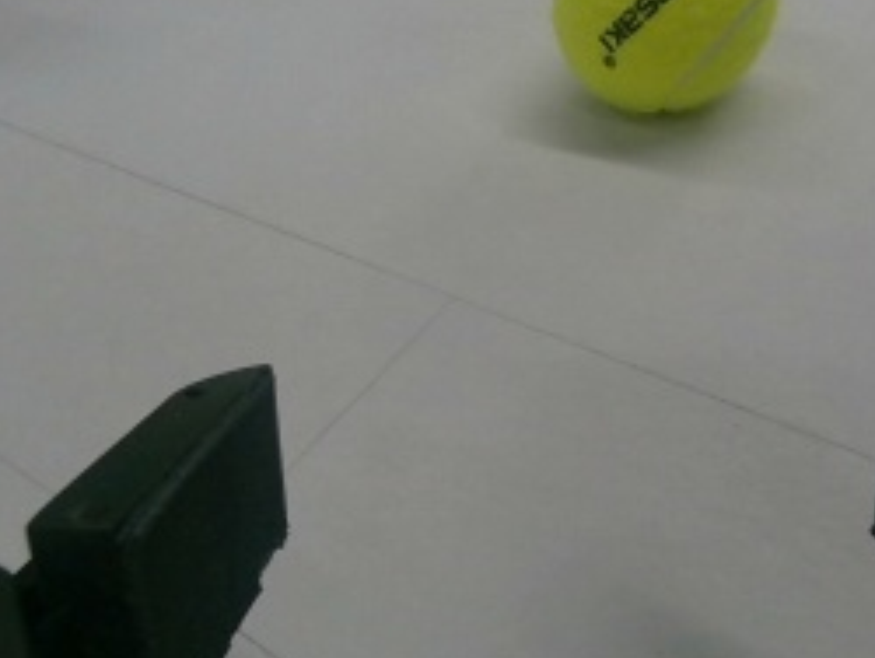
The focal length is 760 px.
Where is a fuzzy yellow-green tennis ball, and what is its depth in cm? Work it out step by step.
Location: (663, 12)
Edges: (558, 31), (768, 31)
Apparent size = 768 − 558 = 210 px
Actual size ≈ 5.9 cm
Depth = focal length × actual size ÷ apparent size = 760 × 5.9 ÷ 210 = 21.4 cm
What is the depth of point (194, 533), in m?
0.074
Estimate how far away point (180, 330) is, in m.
0.196
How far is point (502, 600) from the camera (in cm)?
14.0
